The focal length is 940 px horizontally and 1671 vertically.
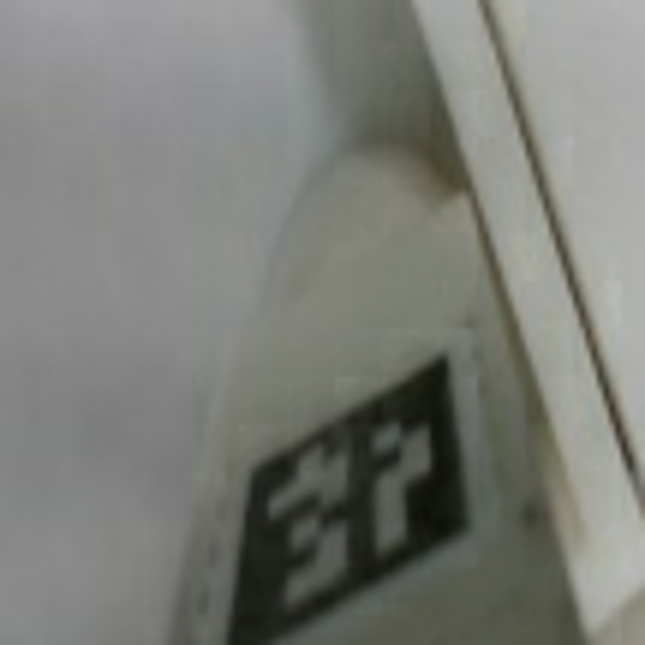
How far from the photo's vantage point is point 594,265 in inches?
4.45

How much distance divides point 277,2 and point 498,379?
6.0 cm

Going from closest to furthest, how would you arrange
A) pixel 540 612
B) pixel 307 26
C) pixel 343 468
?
1. pixel 540 612
2. pixel 343 468
3. pixel 307 26

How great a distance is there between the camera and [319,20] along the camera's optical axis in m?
0.13

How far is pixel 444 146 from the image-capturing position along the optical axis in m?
0.14

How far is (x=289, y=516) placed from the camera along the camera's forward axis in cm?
8.4

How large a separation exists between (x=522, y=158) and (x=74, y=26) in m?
0.06

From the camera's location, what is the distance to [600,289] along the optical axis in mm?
114

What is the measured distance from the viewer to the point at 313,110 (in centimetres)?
13.4

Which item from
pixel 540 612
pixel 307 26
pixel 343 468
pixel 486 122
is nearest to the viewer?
pixel 540 612

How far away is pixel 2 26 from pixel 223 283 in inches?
1.40

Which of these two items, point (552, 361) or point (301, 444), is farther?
point (552, 361)

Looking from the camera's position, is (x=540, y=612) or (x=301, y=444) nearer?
(x=540, y=612)

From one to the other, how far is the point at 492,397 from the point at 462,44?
0.04 meters

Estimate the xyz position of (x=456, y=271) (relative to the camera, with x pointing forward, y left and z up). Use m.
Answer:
(0.101, -0.015, 0.003)

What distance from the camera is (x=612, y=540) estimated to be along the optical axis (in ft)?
0.40

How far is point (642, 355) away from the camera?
0.378 ft

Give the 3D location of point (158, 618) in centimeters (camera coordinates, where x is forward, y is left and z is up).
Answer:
(15.0, 2.6, -2.6)

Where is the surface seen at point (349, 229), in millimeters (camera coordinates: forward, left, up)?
(124, -4, 7)

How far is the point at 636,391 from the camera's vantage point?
11.6 centimetres

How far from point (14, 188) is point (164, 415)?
2.8 centimetres

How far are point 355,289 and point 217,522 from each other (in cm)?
2.8

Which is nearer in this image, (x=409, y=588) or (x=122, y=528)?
(x=409, y=588)
